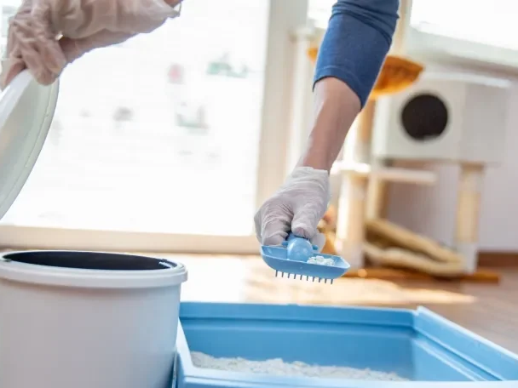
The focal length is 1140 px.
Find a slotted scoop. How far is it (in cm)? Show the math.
Pixel: (300, 259)
Opposite edges: (260, 251), (346, 271)
Size in the image = √((346 - 260)² + (271 - 251)²) = 88 px
Real size ≈ 10.0 cm
Distance from the camera = focal length · real size / size in the image = 1140 · 10.0 / 88 = 129.5 cm
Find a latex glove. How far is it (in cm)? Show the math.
Pixel: (295, 208)
Opposite edges: (262, 243), (327, 172)
Size in the image = √((327 - 262)² + (243 - 172)²) = 96 px
Real size ≈ 12.3 cm
Distance from the camera = focal length · real size / size in the image = 1140 · 12.3 / 96 = 146.1 cm
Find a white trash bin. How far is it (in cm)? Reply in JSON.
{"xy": [66, 327], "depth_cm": 116.5}
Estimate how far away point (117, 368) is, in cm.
118.6
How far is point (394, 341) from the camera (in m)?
1.590
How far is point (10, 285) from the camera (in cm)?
118.3
